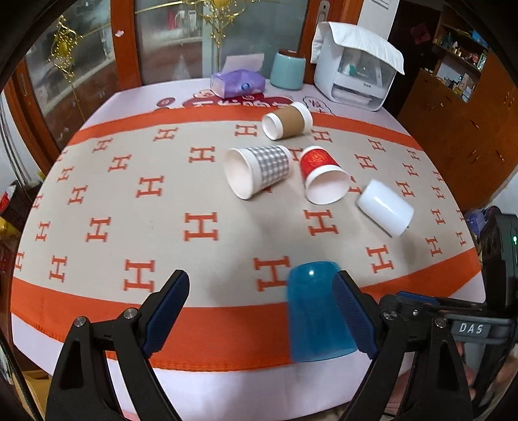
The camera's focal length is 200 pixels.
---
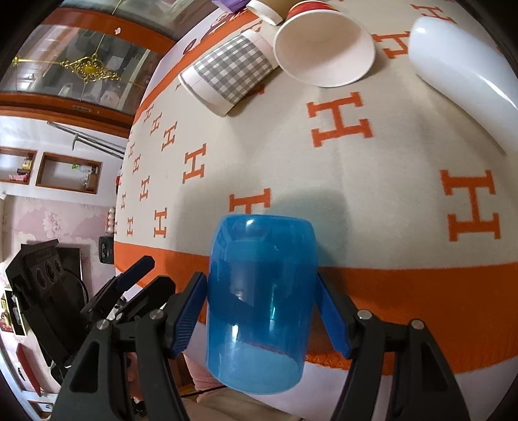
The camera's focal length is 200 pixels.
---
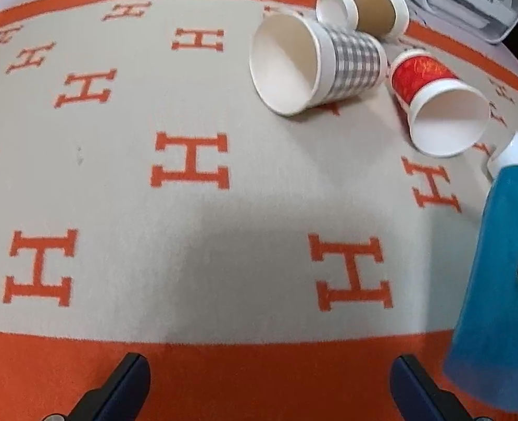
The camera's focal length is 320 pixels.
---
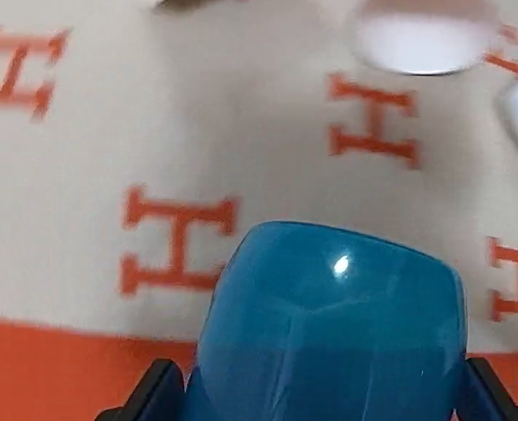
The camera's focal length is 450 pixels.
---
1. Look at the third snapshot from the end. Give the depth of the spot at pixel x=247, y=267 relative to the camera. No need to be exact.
About 96 millimetres from the camera.
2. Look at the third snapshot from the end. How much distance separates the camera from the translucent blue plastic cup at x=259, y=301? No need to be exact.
93 millimetres, roughly.
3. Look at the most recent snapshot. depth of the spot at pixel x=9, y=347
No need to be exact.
The spot at pixel x=9, y=347 sits about 153 millimetres away.
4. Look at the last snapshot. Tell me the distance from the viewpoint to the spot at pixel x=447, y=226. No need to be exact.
Around 200 millimetres.
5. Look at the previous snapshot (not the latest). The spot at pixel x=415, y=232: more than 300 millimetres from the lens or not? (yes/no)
No
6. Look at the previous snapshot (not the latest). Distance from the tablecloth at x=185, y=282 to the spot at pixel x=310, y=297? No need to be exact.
~64 millimetres
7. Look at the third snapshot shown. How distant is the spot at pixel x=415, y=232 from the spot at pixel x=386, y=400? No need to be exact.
Straight line: 106 millimetres.
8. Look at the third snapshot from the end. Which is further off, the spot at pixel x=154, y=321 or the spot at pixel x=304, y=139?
Probably the spot at pixel x=304, y=139.
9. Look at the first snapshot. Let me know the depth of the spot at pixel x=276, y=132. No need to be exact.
About 350 millimetres.
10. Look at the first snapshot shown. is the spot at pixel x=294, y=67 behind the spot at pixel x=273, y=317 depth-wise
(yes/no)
Yes
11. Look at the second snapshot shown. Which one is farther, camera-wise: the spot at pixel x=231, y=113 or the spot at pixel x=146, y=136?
The farther one is the spot at pixel x=146, y=136.
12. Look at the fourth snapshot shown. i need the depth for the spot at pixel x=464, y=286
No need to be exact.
Depth: 195 millimetres.
